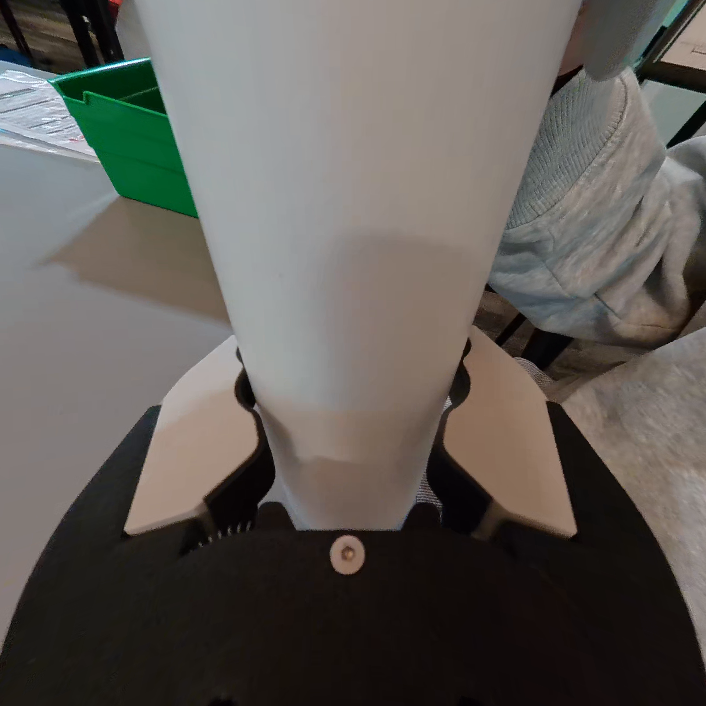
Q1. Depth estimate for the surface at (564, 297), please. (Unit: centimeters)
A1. About 22.8 cm from the camera.

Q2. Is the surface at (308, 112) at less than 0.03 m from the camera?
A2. no

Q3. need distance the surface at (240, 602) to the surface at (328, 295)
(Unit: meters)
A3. Around 0.054 m.

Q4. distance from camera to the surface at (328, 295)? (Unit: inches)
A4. About 2.4 in from the camera.

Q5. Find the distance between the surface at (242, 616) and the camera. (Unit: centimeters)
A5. Around 4.3 cm.

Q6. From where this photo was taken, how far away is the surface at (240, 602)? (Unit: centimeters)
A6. About 4.5 cm.

